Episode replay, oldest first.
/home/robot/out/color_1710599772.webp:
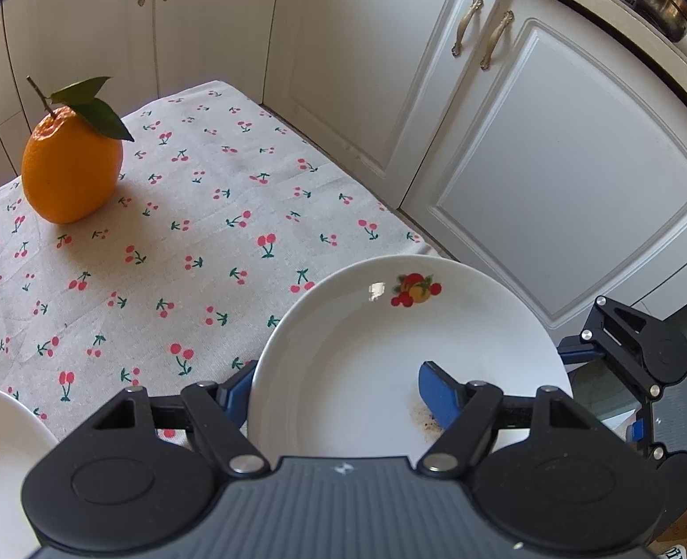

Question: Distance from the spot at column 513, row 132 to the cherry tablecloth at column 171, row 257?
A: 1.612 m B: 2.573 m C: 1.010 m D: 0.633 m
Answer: D: 0.633 m

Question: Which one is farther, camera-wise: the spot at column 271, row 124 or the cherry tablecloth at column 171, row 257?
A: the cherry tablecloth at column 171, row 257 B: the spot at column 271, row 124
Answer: B: the spot at column 271, row 124

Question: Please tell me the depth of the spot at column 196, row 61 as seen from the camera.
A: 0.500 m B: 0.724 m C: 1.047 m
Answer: B: 0.724 m

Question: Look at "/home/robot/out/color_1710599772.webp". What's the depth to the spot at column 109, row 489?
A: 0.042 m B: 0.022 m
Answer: A: 0.042 m

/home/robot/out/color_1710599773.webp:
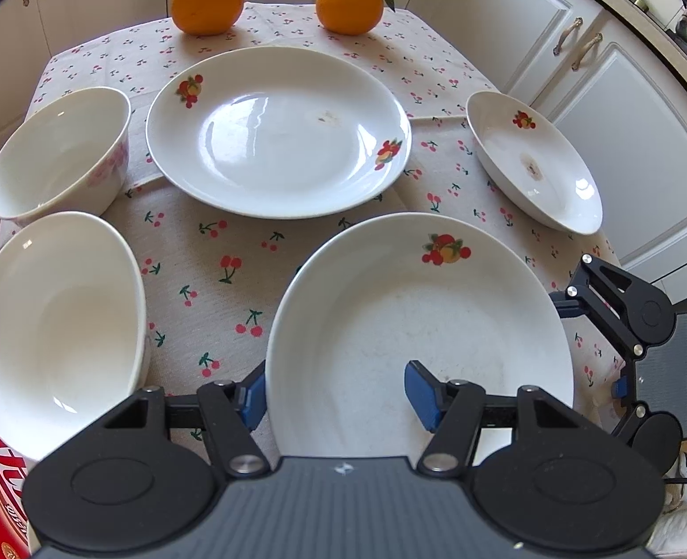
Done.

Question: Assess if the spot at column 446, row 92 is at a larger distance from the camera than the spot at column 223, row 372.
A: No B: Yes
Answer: B: Yes

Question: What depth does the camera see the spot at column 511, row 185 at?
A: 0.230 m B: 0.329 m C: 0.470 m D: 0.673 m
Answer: A: 0.230 m

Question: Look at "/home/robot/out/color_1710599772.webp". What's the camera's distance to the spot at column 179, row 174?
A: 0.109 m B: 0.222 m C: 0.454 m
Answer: B: 0.222 m

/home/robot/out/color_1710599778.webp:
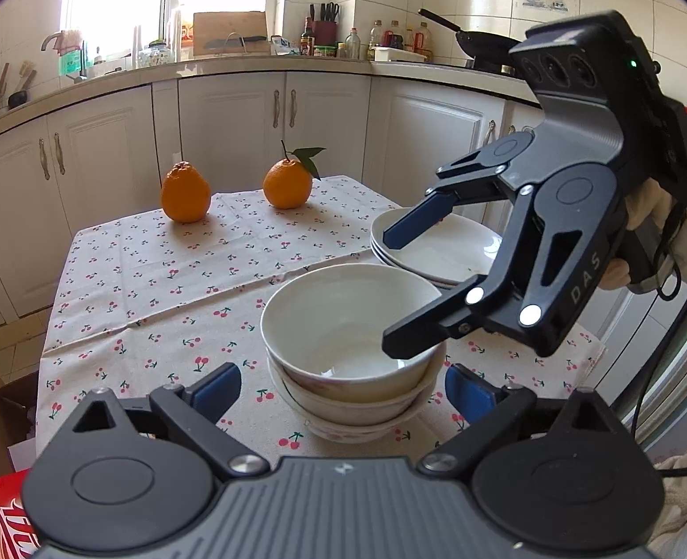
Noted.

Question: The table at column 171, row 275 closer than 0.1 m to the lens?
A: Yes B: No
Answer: B: No

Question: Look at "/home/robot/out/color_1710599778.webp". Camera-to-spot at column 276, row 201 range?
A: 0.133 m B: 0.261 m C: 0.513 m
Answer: C: 0.513 m

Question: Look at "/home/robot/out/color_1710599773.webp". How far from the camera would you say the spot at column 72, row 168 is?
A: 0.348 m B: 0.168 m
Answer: B: 0.168 m

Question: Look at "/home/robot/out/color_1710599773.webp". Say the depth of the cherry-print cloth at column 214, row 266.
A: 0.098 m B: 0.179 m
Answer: B: 0.179 m

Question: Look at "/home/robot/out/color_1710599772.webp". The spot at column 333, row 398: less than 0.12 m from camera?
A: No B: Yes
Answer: A: No

